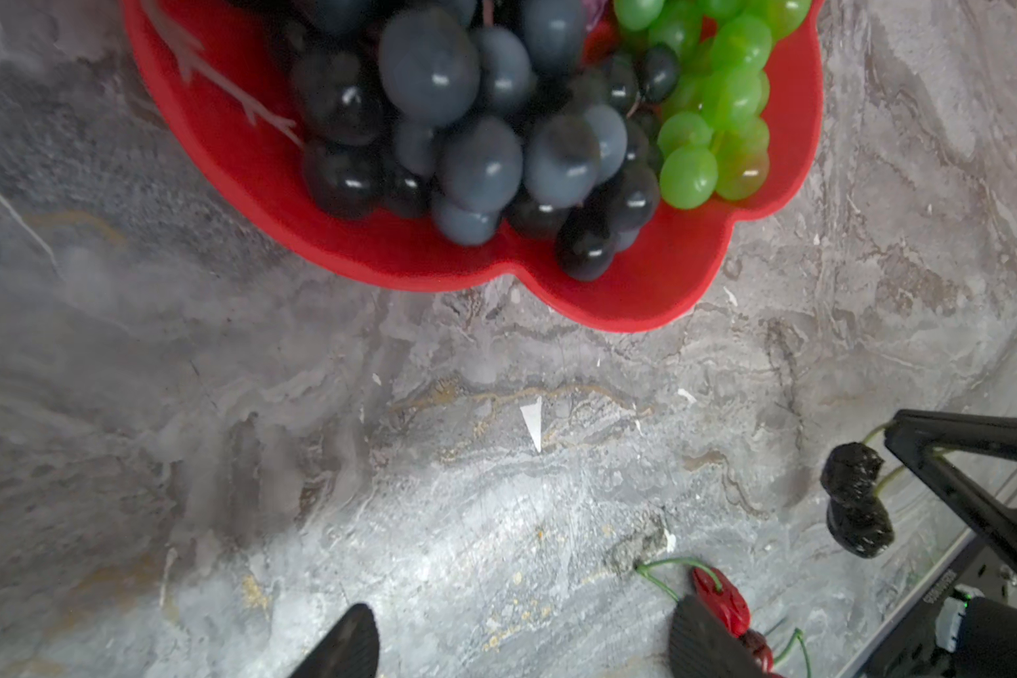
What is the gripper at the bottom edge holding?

Nothing

Length of the black berries at [855, 505]? Give it in m. Tell me briefly.

close to 0.053 m

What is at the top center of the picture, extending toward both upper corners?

It is a red container with a scalloped edge, holding bunches of grapes.

What distance is the black berries at [855, 505] from the camera at? Give it in m. Tell me briefly.

It's roughly 0.211 m from the lens.

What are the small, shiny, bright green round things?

Green grapes, possibly artificial

